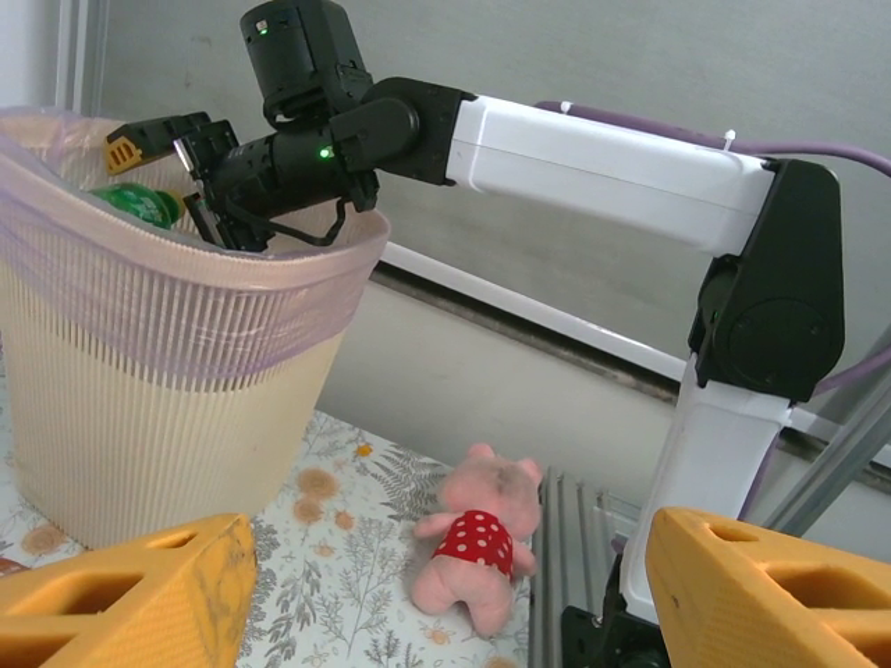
Robot, how far are your fingertips from the bin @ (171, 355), in m?
0.298

How would you describe where the red dotted dress is, relative to the fingers, on all three gripper axes, in m? Positive means right and up and forward.
[0.031, -0.321, 0.311]

